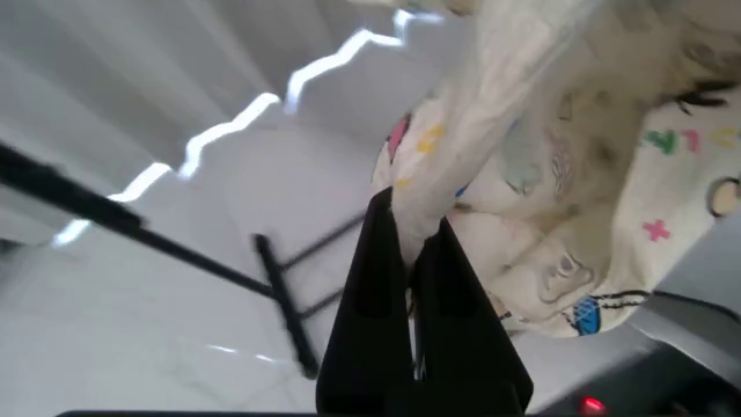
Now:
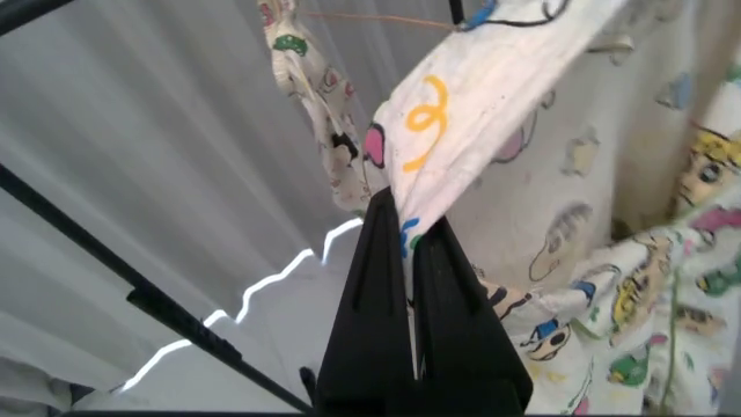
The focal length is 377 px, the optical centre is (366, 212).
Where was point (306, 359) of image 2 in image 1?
[264, 229]
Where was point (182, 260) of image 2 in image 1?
[94, 92]
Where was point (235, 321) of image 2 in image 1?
[179, 175]
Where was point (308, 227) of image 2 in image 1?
[270, 63]
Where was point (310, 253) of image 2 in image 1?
[275, 99]
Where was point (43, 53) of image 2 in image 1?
out of view
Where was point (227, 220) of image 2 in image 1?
[152, 41]
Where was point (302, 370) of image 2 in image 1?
[258, 237]
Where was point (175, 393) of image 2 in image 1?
[114, 253]
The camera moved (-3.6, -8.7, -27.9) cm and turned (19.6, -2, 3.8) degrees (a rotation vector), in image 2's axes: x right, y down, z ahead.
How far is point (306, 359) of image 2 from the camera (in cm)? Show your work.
In image 1: (264, 229)
Lens distortion: small
With the camera's turn undone = (264, 229) rotated by (-19.6, 2, -3.8) degrees = (276, 372)
Parallax in x = 276 - 306 = -30 px
Pixels from centre = 276 - 366 = -90 px
Depth = (focal length * move right - pixels from centre * move ahead) / parallax = (377 * (-3.6) - (-90) * (-27.9)) / (-30) = (-1357.2 - 2511) / (-30) = -3868.2 / (-30) = 128.9 cm
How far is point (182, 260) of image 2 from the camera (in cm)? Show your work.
In image 1: (94, 92)
Lens distortion: small
With the camera's turn undone = (94, 92) rotated by (-19.6, 2, -3.8) degrees = (121, 242)
Parallax in x = 121 - 182 = -61 px
Pixels from centre = 121 - 366 = -245 px
Depth = (focal length * move right - pixels from centre * move ahead) / parallax = (377 * (-3.6) - (-245) * (-27.9)) / (-61) = (-1357.2 - 6835.5) / (-61) = -8192.7 / (-61) = 134.3 cm
